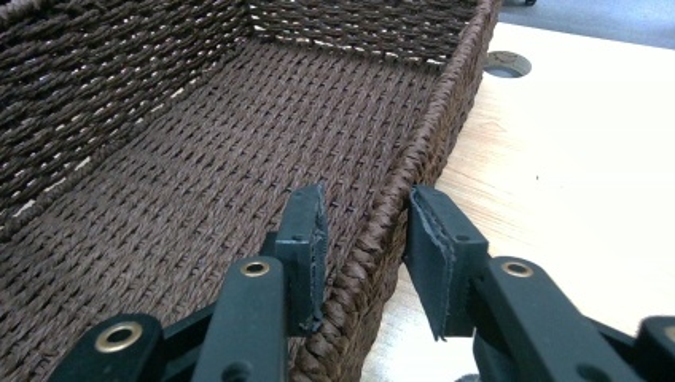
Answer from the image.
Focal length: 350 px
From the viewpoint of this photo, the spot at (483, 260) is 2.9 in away.
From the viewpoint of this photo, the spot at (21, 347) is 7.1 in away.
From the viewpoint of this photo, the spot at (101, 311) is 7.5 in away.
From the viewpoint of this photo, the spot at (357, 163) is 9.7 in away.
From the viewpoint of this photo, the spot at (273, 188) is 9.4 in away.
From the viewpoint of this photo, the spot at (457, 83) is 6.8 in away.
